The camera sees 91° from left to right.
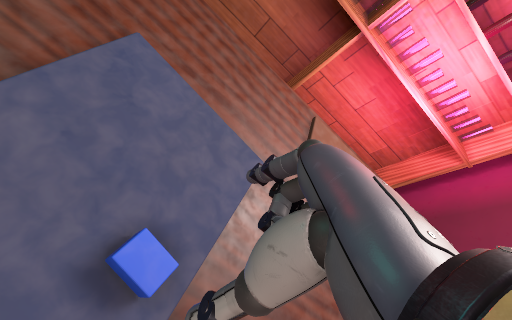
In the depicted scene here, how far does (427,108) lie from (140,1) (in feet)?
6.815

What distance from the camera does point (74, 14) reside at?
52.8cm

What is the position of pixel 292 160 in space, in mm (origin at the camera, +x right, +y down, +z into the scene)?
(22, 0, 151)

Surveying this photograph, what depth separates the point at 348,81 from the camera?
2304mm

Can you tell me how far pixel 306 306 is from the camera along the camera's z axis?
615 mm

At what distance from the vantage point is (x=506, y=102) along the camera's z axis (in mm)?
2040

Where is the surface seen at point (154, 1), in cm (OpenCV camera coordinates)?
(-27.9, -43.6, 68.9)

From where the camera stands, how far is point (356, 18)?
5.428 feet

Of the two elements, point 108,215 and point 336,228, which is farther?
point 108,215

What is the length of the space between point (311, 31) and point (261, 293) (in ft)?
7.648

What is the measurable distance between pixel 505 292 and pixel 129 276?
39.7cm

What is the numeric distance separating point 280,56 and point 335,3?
61.0 cm

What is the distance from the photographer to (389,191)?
9.8 cm

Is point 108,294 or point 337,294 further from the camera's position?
point 108,294

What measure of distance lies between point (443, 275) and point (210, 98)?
2.203 ft

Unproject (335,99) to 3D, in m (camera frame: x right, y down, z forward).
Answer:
(0.784, -0.597, 2.472)

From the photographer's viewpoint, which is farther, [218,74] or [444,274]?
[218,74]

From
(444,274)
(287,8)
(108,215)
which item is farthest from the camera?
(287,8)

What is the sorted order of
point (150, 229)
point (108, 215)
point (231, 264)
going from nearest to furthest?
point (108, 215)
point (150, 229)
point (231, 264)

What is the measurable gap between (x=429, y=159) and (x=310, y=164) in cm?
293.0

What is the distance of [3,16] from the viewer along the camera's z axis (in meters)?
0.443

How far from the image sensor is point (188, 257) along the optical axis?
0.456 m

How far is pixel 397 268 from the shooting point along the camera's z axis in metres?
0.068
